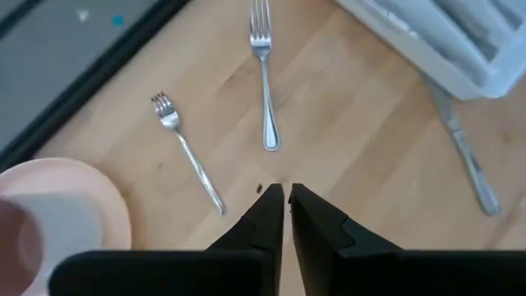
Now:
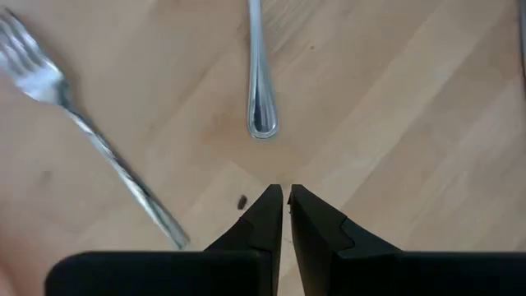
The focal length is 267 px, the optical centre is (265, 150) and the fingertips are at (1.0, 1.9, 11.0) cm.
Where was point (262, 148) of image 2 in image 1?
[271, 156]
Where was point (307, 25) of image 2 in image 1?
[295, 91]
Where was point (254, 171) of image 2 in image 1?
[267, 169]
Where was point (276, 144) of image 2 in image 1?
[279, 154]
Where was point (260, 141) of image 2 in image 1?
[271, 152]
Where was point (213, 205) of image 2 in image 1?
[242, 188]
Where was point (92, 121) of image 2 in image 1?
[186, 137]
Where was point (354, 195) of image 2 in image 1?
[331, 190]
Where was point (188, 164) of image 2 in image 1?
[231, 163]
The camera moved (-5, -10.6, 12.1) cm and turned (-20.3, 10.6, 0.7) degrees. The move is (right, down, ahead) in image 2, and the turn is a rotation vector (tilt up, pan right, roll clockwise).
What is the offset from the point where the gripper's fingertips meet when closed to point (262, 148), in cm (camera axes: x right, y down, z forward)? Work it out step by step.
In image 1: (271, 156)
Lens distortion: small
With the camera's turn undone = (271, 156) rotated by (20.3, -10.6, -0.7) degrees = (219, 57)
Parallax in y = 57 − 148 = -91 px
Pixels from centre = 57 − 150 = -93 px
Depth = (focal length × move down − pixels from centre × move ahead) ÷ parallax = (267 × (-10.6) − (-93) × 12.1) ÷ (-91) = (-2830.2 − (-1125.3)) ÷ (-91) = -1704.9 ÷ (-91) = 18.7 cm
Right of the camera = (x − centre x) × depth ÷ focal length = (262 − 265) × 18.7 ÷ 267 = -0.2 cm
Down from the camera = (y − centre y) × depth ÷ focal length = (148 − 150) × 18.7 ÷ 267 = -0.1 cm
Offset = (right, down, depth) − fingertips = (-0.2, -0.1, 18.7) − (1.0, 1.9, 11.0) = (-1.2, -2.0, 7.7) cm
Between the fingers? no
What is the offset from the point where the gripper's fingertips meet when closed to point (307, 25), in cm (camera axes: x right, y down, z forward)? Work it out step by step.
In image 1: (295, 91)
Lens distortion: small
With the camera's turn undone = (295, 91) rotated by (20.3, -10.6, -0.7) degrees = (244, -22)
Parallax in x = 244 − 307 = -63 px
Pixels from centre = 244 − 265 = -21 px
Depth = (focal length × move right − pixels from centre × move ahead) ÷ parallax = (267 × (-5) − (-21) × 12.1) ÷ (-63) = (-1335 − (-254.1)) ÷ (-63) = -1080.9 ÷ (-63) = 17.2 cm
Right of the camera = (x − centre x) × depth ÷ focal length = (307 − 265) × 17.2 ÷ 267 = 2.7 cm
Down from the camera = (y − centre y) × depth ÷ focal length = (25 − 150) × 17.2 ÷ 267 = -8.1 cm
Offset = (right, down, depth) − fingertips = (2.7, -8.1, 17.2) − (1.0, 1.9, 11.0) = (1.7, -10.0, 6.2) cm
Between the fingers? no
